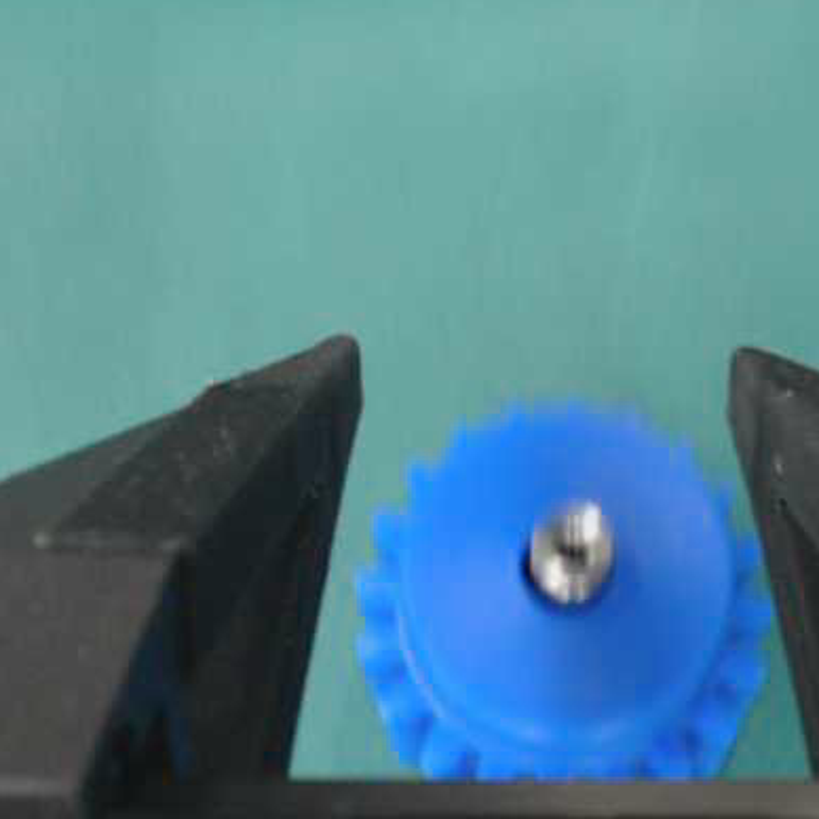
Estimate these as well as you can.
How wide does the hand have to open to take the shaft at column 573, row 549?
0.012 meters
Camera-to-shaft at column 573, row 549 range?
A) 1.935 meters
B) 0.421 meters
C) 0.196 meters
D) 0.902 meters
C
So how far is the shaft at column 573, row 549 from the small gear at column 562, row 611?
0.009 meters
